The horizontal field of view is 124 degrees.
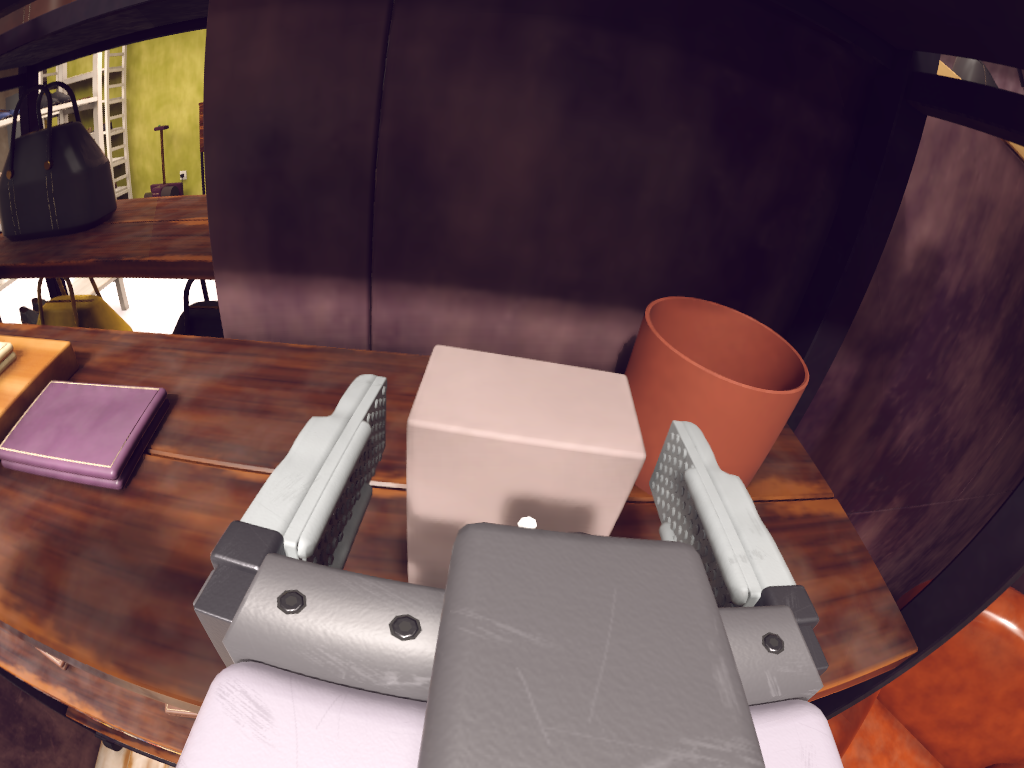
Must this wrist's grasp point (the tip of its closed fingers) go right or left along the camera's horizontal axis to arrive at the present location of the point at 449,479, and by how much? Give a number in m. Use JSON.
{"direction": "left", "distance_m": 0.027}

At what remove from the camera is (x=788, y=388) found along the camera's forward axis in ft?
0.96

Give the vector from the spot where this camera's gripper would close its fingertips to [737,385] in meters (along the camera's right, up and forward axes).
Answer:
(0.119, 0.016, 0.083)

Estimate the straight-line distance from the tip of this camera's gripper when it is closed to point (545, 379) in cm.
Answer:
2.9

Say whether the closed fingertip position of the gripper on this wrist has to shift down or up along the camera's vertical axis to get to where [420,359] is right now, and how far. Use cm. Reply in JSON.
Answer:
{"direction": "up", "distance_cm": 3.8}

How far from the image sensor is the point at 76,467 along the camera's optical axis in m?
0.20

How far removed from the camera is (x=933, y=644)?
0.19m

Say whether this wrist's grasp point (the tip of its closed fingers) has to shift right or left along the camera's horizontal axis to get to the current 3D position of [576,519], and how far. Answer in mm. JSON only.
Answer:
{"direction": "right", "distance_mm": 19}

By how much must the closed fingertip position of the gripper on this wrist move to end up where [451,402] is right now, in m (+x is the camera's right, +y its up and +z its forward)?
(-0.025, 0.011, 0.001)

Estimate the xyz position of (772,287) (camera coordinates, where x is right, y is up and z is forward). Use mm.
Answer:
(245, 91, 392)

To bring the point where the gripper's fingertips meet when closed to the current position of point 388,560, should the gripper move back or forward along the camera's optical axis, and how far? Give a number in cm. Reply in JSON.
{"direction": "forward", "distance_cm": 7.6}

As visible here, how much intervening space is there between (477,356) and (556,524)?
0.235ft

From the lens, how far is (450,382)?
167 millimetres

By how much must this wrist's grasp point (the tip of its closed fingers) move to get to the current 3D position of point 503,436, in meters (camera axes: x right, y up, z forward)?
(-0.008, 0.000, -0.008)

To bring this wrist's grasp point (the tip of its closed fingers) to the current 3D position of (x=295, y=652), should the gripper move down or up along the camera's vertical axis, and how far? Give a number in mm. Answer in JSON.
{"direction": "down", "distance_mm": 20}

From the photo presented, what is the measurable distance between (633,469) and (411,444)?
0.245 ft

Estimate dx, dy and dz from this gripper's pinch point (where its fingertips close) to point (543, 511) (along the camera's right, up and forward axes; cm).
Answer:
(0.7, -3.0, 1.1)

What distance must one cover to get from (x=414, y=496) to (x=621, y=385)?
0.296 ft

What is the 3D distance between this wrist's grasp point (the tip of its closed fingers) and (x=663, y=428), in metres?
0.15

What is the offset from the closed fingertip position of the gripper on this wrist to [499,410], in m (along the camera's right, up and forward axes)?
(-0.009, 0.008, 0.002)
